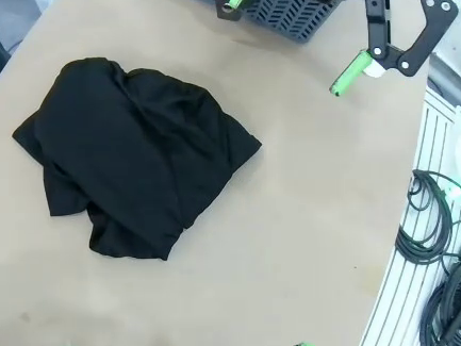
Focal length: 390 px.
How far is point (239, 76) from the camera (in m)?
0.49
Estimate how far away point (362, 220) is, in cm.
48.6
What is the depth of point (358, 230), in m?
0.48
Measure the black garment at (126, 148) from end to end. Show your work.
Physical size ≈ 20.0 cm
Edge pixels: (73, 213), (182, 82)
Apparent size = √((182 - 73)² + (213 - 82)²) = 170 px
